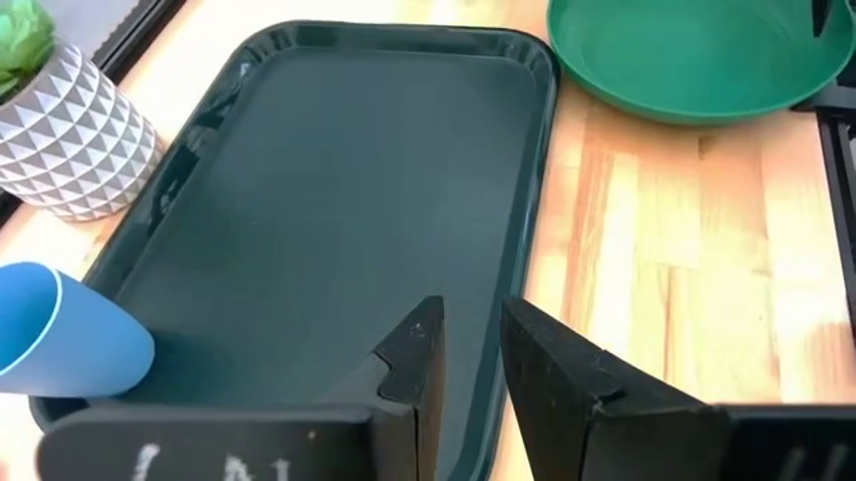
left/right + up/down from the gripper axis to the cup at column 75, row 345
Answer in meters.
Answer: left 0.233 meters and down 0.095 meters
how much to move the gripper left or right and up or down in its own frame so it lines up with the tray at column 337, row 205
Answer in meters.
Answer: left 0.095 meters and down 0.043 meters
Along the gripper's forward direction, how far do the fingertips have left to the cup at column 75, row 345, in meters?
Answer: approx. 0.132 meters
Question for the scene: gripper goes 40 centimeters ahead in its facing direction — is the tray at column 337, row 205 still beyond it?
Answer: no
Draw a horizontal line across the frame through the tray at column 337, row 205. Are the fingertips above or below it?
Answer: below
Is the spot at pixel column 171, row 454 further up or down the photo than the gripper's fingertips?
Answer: down
